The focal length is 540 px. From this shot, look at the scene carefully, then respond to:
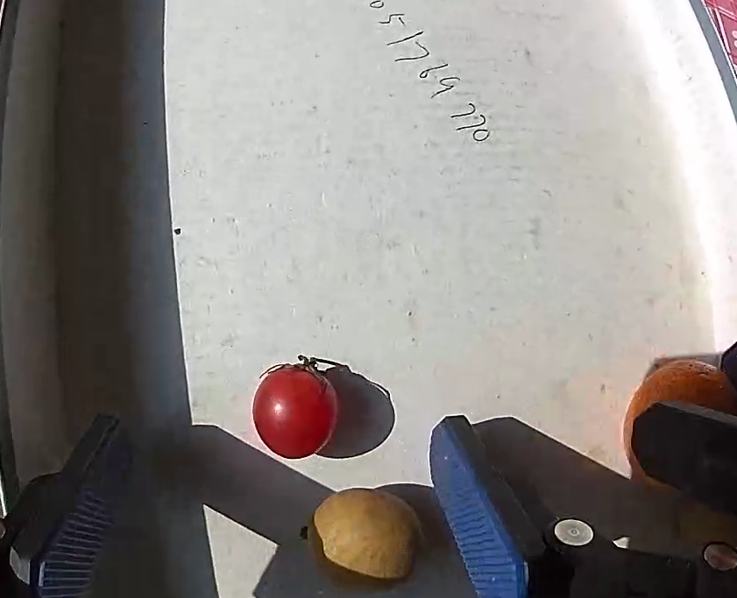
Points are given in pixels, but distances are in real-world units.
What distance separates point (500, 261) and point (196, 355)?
0.273 ft

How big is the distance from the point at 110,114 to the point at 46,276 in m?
0.049

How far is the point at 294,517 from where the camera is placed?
0.420 feet

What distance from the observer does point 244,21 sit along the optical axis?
140mm

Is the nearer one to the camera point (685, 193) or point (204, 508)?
point (204, 508)

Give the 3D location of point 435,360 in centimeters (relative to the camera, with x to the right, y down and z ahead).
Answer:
(1.8, 1.6, 13.8)

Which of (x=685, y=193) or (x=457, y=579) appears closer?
(x=457, y=579)

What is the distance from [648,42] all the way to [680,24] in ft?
0.059

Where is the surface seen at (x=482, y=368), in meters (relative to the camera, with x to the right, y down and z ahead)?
(0.030, 0.018, 0.140)

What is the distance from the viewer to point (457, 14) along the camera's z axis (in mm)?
152

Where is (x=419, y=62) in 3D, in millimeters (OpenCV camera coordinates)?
(17, -68, 147)

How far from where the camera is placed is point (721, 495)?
84 millimetres

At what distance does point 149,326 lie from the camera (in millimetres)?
127

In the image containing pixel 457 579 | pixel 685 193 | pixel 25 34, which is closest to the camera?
pixel 25 34

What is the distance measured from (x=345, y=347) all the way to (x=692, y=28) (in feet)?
0.512

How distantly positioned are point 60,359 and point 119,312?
20mm

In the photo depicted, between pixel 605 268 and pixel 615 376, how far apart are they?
0.031m

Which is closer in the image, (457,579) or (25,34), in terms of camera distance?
(25,34)

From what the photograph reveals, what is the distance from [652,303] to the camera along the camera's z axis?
0.502 feet

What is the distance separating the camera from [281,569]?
12.6cm

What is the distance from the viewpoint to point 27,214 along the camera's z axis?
107 millimetres

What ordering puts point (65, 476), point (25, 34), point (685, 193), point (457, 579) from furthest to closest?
point (685, 193)
point (457, 579)
point (25, 34)
point (65, 476)

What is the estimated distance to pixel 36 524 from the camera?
69mm
